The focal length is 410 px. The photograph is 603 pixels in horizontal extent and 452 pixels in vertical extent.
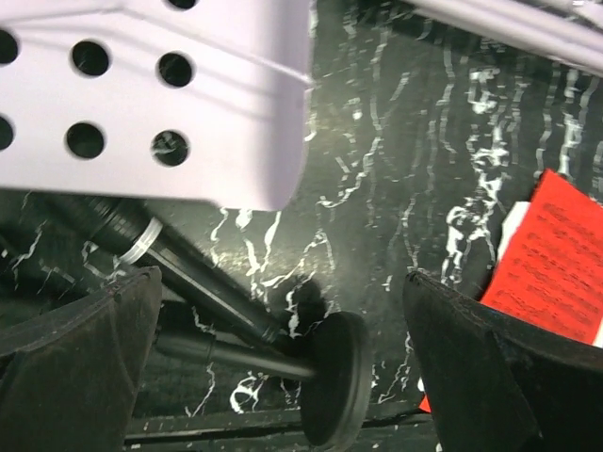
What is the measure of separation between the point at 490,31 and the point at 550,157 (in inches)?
6.83

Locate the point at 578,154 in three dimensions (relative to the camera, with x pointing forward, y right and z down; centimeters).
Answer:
(46.2, 30.8, -7.9)

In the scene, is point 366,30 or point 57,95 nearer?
point 57,95

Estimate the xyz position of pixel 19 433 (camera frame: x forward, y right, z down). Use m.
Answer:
(0.069, -0.050, 0.037)

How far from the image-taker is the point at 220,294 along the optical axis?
31.1 cm

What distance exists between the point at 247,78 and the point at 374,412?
366 millimetres

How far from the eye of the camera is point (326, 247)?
37.1cm

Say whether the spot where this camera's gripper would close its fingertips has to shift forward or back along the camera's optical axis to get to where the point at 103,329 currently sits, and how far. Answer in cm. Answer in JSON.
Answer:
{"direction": "back", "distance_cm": 4.8}

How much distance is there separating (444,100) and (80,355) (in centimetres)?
37.8

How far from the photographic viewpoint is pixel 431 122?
1.264 feet

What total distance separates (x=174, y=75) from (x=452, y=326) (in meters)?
0.193

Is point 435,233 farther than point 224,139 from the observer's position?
Yes

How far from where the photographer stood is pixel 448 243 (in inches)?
16.53

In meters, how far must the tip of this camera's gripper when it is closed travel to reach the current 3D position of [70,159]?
0.133

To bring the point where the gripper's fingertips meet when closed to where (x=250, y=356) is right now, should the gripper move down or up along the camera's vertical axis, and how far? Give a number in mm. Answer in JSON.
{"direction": "down", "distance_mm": 81}

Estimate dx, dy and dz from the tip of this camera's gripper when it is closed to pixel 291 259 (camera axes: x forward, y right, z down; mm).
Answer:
(212, -1, 10)

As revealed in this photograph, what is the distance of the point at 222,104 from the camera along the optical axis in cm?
22.3

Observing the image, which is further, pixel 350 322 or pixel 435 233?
pixel 435 233

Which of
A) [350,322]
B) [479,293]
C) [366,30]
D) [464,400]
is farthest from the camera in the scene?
[479,293]

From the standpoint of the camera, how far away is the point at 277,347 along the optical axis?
1.176 ft

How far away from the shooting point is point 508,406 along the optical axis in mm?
81

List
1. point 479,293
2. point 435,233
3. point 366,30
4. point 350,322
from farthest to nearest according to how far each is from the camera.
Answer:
1. point 479,293
2. point 435,233
3. point 366,30
4. point 350,322

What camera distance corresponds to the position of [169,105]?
215mm

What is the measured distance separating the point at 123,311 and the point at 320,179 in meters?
0.260

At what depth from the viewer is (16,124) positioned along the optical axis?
19.6 centimetres

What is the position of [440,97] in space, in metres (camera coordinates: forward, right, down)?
(0.384, 0.129, -0.120)

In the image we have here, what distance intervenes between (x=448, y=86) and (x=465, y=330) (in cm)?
34.0
